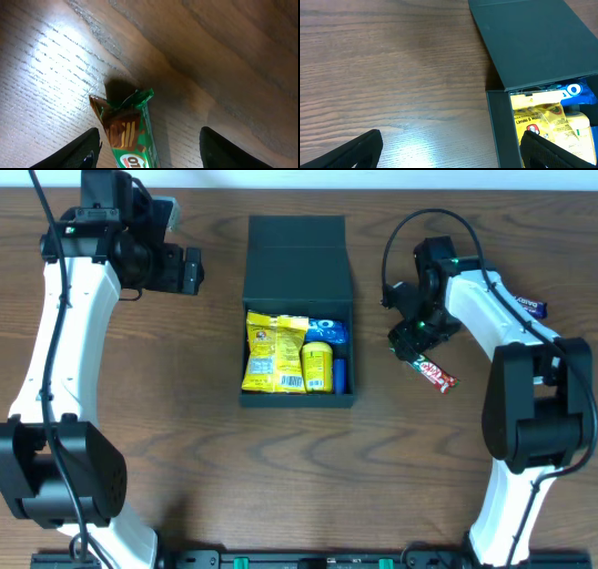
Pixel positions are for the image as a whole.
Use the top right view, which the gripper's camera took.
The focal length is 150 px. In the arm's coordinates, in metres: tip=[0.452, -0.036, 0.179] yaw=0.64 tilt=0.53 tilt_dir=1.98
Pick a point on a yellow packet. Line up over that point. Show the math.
Yellow packet: at (542, 119)
Where the gripper would land: (435, 108)
Error right in the picture ≈ 0.158 m
Error up in the picture ≈ -0.008 m
Picture right, in the arm's axes = (cos(yaw), sin(yaw)) = (cos(0.64), sin(0.64)) = (0.802, 0.597)
Picture up, in the arm's axes = (-sin(yaw), cos(yaw)) = (-0.597, 0.802)
Move = error right * picture right + error up * picture up = 0.158 * (0.802, 0.597) + (-0.008) * (-0.597, 0.802) = (0.131, 0.088) m
Goal = tip + move = (0.452, -0.036) + (0.131, 0.088) = (0.583, 0.052) m
Distance to move = sqrt(0.131^2 + 0.088^2) = 0.158 m
Lined up to begin with (within 0.02 m)? 0.158 >= 0.02, so no
